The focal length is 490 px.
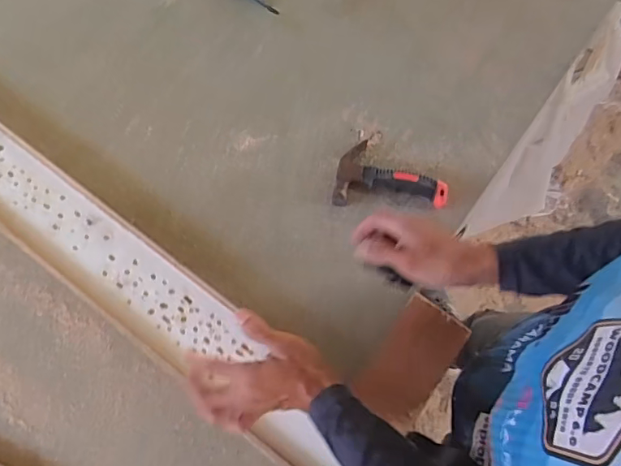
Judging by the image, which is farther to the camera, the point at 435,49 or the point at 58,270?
the point at 435,49

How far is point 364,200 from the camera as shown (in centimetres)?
70.8

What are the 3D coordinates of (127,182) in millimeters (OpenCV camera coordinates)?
(-265, -73, 713)

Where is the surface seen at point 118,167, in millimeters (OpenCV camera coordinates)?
(-281, -95, 721)

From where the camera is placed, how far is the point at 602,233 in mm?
483

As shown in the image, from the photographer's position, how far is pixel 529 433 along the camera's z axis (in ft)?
1.258

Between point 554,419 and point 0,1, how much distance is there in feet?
3.196

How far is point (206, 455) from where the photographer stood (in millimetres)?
594

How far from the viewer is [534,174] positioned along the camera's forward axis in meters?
1.312

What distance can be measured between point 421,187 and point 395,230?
0.181 meters

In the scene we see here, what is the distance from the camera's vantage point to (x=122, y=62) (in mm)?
768

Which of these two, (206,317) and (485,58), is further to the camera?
(485,58)

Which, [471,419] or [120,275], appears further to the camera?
[120,275]

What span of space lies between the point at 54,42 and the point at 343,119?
474 millimetres

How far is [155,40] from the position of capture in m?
0.778

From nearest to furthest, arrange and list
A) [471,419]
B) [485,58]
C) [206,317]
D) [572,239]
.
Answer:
[572,239] → [471,419] → [206,317] → [485,58]

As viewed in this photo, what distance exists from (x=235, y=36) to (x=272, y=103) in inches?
5.11

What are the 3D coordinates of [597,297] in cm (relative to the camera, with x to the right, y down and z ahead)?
(24.0, 5.4, 41.4)

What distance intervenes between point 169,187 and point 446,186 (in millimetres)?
391

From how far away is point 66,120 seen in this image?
739mm

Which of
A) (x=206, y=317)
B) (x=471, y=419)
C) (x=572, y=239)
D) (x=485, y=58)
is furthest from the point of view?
(x=485, y=58)

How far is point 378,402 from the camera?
24.26 inches

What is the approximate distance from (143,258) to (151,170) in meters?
0.141
